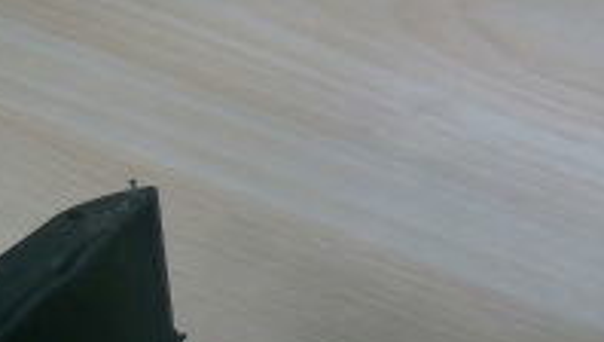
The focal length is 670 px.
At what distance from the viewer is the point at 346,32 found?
0.15 m

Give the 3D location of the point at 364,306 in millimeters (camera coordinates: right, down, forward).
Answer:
(12, 25, 124)

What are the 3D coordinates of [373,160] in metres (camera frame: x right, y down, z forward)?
(0.015, -0.002, 0.137)

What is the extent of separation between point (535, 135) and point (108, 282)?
90 millimetres

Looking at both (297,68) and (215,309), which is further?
(297,68)

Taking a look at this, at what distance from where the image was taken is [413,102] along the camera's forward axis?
0.14 m

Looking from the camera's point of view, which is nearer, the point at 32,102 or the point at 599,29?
the point at 599,29

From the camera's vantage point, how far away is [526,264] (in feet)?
0.40

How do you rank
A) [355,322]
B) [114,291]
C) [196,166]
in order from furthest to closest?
[196,166] > [355,322] > [114,291]

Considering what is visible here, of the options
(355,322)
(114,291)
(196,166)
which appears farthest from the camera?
(196,166)

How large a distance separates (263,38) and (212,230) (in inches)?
1.86

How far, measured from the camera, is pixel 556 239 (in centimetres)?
12.1

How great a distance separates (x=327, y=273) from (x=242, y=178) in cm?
2.8

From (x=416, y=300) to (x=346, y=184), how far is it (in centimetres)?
2.8

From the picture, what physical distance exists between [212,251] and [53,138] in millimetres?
47

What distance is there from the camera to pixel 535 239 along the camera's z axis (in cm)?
12.2

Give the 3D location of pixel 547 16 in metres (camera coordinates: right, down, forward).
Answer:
(0.056, -0.035, 0.143)

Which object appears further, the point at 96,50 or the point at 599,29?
the point at 96,50

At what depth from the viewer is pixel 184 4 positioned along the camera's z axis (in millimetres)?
166

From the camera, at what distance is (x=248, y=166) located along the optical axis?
14.3 cm

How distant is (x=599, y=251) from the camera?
0.12m

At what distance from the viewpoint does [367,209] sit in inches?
5.21

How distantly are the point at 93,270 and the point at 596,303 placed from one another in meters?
0.09
